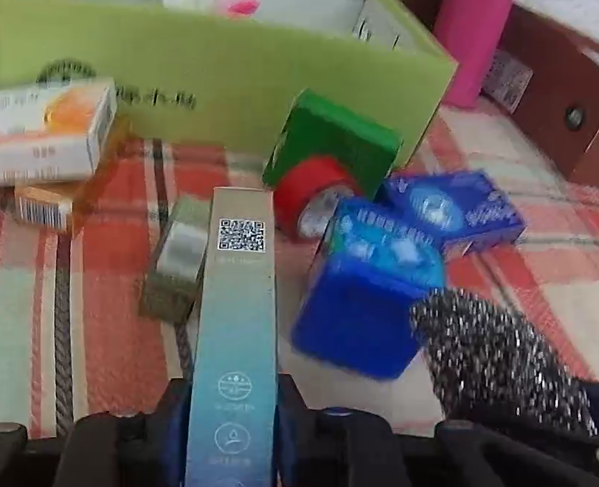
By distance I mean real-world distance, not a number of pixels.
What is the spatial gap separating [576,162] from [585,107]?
5.2cm

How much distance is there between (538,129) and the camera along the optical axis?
1.659 feet

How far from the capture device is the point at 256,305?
0.151m

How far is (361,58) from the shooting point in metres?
0.309

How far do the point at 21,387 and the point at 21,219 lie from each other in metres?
0.095

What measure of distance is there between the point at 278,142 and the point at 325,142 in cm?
3.0

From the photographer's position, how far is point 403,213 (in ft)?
1.052

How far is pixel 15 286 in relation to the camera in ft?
0.707

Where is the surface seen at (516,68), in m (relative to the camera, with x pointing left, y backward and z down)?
(-0.232, -0.525, -0.182)

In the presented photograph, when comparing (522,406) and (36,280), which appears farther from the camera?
(36,280)

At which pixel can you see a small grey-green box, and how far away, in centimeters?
(177, 264), 22.6 centimeters

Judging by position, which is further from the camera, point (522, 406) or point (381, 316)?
point (381, 316)

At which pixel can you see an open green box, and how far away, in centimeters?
(209, 50), 28.5 centimeters

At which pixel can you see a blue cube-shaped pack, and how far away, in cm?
(356, 302), 22.3 cm

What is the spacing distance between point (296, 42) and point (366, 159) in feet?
0.250

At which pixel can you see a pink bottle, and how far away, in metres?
(478, 6), 0.451 metres

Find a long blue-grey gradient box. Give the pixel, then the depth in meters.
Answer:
[234,346], 0.141 meters

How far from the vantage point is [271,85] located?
0.311 meters

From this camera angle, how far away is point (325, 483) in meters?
0.100

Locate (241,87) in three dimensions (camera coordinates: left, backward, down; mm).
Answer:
(32, -308, -90)

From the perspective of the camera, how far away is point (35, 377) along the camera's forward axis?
0.189m

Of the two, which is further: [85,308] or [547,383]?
[85,308]
